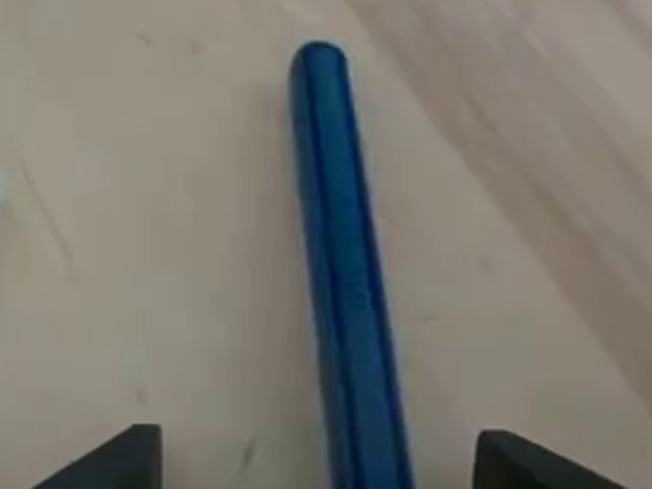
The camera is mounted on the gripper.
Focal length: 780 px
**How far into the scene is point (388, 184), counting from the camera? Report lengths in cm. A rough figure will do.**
Approximately 14cm.

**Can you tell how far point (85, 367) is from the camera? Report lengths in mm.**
Approximately 113mm.

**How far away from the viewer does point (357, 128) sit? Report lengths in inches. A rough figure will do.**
Approximately 5in.

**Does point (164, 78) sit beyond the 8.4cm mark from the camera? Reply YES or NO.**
YES.

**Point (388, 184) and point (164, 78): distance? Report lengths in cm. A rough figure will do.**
Approximately 4cm.

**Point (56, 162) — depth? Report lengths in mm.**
Approximately 129mm.

